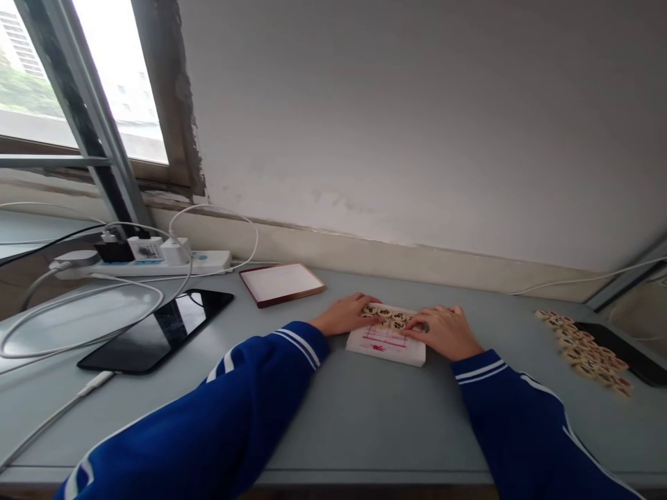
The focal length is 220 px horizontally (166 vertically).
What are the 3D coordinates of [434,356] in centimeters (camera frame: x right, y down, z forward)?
(15.1, 21.0, 30.1)

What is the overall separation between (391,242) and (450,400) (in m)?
0.366

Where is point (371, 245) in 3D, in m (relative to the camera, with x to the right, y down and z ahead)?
(0.090, -0.015, 0.493)

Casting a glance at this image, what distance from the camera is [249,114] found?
1.364 feet

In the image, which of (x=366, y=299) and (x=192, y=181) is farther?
(x=192, y=181)

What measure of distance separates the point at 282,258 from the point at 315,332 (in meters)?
0.280

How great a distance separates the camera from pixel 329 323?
315mm

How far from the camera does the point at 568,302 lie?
50.3 centimetres

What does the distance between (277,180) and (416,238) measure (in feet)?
1.061

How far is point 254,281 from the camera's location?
46.2cm

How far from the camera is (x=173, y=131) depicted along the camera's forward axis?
0.430m

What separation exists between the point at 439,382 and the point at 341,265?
0.340 m

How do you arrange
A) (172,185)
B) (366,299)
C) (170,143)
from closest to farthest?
(366,299) < (170,143) < (172,185)

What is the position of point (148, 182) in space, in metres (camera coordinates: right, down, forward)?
(-0.341, -0.170, 0.495)

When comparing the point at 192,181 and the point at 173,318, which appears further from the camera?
the point at 173,318

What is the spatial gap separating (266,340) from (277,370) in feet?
0.150

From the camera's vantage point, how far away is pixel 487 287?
1.672 ft

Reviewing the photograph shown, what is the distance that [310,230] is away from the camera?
491 mm

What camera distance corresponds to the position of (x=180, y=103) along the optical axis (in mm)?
395

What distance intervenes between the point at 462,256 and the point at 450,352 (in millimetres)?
305

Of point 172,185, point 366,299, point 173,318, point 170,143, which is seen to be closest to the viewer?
point 366,299

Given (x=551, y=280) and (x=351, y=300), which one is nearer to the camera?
(x=351, y=300)

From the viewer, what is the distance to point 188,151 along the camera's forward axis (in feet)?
1.466
